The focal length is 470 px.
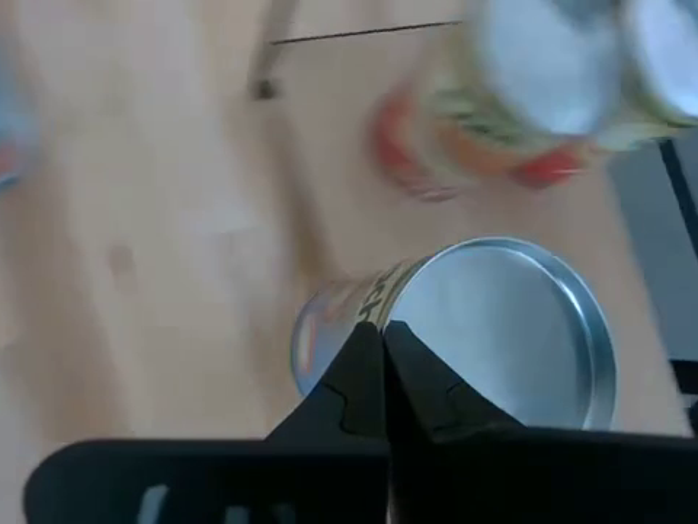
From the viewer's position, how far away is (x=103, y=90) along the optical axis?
0.25m

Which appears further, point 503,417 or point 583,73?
point 583,73

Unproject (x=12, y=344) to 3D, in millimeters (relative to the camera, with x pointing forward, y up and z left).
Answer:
(218, -40, 163)

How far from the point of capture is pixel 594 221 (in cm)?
29.3

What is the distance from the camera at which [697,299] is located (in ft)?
4.83

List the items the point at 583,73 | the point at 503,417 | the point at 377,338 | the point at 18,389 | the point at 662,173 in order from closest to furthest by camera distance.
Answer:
1. the point at 503,417
2. the point at 377,338
3. the point at 583,73
4. the point at 18,389
5. the point at 662,173

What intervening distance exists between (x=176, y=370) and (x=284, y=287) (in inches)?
2.86

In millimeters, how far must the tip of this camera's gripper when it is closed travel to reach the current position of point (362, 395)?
38

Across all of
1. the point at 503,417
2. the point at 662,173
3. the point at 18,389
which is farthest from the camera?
the point at 662,173

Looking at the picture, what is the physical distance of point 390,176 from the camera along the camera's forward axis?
0.807 feet

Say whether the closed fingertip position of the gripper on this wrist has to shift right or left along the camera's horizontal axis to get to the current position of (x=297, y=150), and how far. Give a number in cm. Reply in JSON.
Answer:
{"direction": "left", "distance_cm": 3.1}

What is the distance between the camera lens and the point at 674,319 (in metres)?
1.43

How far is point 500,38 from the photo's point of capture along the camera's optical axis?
0.528 ft

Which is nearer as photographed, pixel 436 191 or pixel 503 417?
pixel 503 417

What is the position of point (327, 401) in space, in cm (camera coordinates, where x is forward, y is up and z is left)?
(6.8, -2.0, 0.3)

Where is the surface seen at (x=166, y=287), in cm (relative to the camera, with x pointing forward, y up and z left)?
(24.7, -1.4, 9.7)

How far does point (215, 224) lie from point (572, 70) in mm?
184

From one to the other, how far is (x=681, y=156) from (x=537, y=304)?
1.76 m

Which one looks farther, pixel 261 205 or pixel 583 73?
pixel 261 205

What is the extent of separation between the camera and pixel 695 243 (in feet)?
4.95

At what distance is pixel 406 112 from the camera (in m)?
0.21

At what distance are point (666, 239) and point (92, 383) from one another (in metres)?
1.65

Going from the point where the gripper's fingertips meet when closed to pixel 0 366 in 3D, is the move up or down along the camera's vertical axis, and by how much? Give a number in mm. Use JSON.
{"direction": "down", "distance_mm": 30}

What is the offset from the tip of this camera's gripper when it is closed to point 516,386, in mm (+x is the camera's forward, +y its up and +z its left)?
(26, -15, -42)

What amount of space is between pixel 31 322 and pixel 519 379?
0.729 feet

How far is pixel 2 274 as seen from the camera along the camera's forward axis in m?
0.22

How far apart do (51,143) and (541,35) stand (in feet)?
0.77
